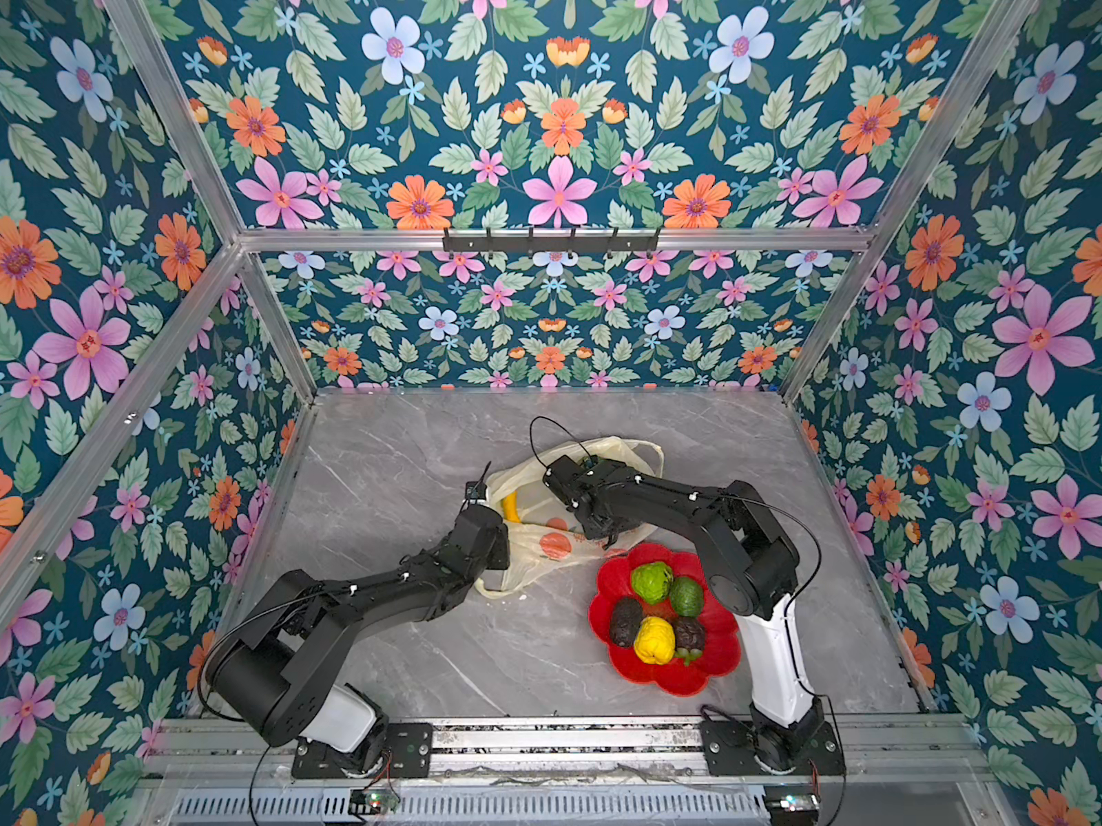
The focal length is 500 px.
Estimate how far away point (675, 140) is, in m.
0.82
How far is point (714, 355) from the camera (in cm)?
119.8
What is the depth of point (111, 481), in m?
0.69
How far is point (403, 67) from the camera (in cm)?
74.5
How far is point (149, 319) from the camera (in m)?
0.77
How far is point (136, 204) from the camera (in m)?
0.73
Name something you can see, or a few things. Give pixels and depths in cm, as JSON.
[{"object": "aluminium mounting rail", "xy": [173, 748], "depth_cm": 76.8}, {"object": "black hook rail", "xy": [529, 245], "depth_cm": 92.6}]
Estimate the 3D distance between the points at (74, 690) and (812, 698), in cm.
94.5
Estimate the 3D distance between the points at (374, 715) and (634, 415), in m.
0.82
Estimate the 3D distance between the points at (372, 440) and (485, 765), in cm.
68.5
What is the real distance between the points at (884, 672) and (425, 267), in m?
1.09
